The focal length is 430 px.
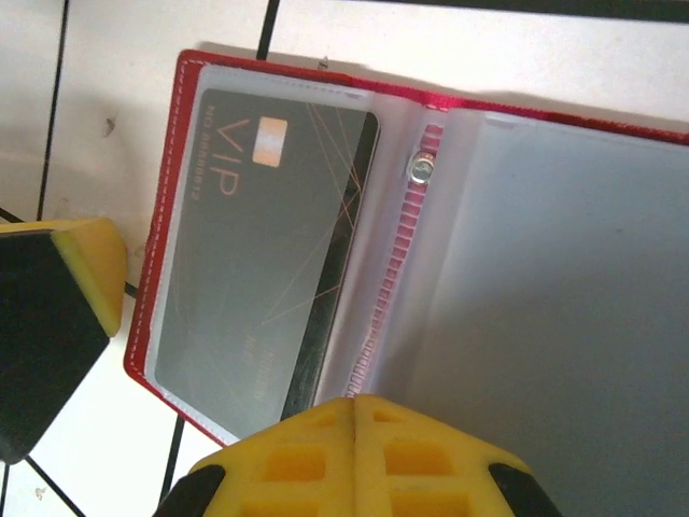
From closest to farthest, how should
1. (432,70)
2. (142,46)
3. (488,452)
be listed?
(488,452) → (432,70) → (142,46)

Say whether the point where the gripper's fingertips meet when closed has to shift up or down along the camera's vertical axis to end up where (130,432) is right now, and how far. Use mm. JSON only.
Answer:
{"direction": "down", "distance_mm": 26}

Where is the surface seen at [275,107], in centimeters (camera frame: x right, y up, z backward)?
(-1.7, 3.8, -10.4)

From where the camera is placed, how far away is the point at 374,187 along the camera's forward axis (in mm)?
93

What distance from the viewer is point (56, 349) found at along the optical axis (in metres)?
0.11

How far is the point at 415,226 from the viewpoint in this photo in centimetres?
9.4

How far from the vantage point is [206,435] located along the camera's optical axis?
13.0 centimetres

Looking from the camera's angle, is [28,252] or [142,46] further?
[142,46]

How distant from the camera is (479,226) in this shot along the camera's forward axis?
8.5 cm

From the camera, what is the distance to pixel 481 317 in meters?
0.09

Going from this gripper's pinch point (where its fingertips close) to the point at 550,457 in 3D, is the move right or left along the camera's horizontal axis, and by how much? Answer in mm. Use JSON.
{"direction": "right", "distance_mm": 38}

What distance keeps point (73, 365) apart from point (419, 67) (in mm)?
116

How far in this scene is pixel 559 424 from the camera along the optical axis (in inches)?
3.18

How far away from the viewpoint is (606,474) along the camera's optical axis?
78 mm

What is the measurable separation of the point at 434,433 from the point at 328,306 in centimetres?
3.8

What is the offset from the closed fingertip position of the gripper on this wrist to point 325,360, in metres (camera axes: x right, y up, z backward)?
(-0.006, 0.011, -0.008)

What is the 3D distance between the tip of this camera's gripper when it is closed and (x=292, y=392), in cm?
1.9

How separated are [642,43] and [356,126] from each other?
54mm

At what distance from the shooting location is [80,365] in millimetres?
116

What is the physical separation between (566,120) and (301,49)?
0.07 meters

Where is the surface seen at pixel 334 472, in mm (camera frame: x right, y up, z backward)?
(-1, -30, -62)

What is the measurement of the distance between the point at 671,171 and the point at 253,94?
0.09 meters

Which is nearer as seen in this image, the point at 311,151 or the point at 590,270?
the point at 590,270

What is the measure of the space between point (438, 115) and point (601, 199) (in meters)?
0.04

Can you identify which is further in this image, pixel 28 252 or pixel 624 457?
pixel 28 252

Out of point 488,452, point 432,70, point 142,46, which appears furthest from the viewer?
point 142,46

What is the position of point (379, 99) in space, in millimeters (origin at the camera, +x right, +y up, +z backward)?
(8, 35, -92)
